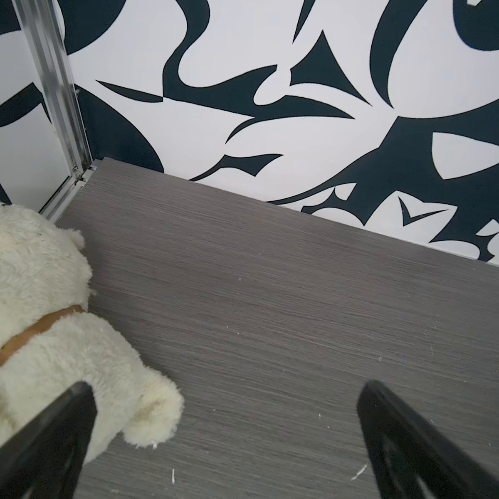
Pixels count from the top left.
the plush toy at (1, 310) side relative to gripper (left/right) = Left.
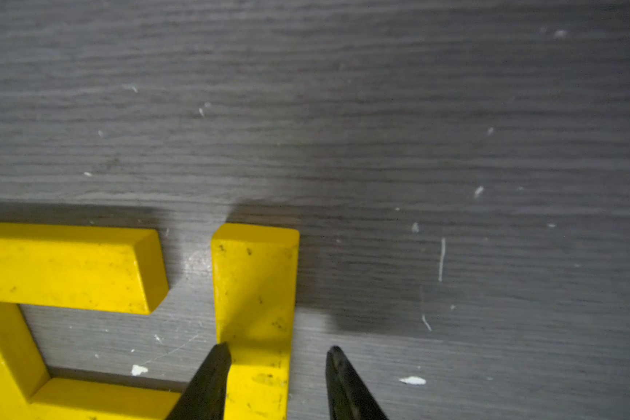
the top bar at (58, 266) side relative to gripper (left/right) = Left.
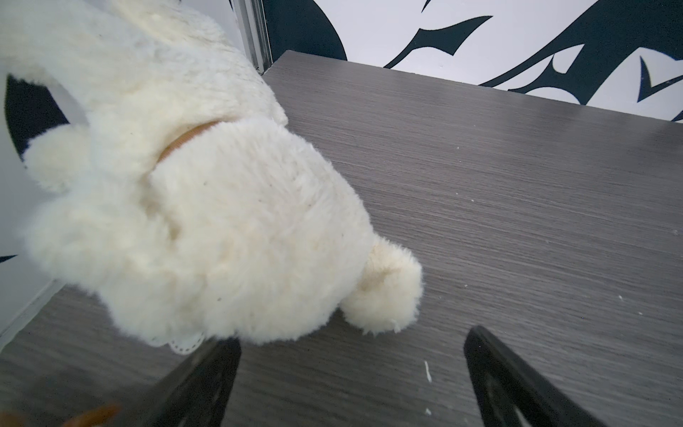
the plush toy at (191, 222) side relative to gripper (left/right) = Left.
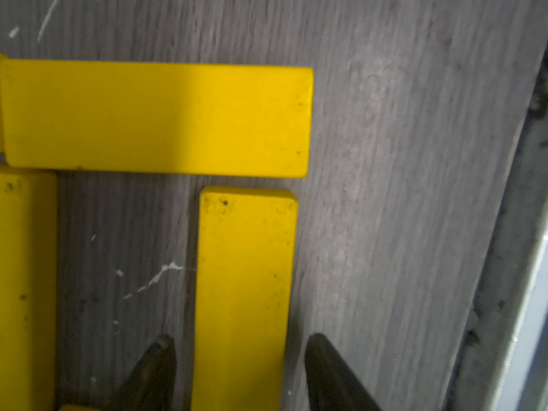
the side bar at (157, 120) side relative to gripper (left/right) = Left.
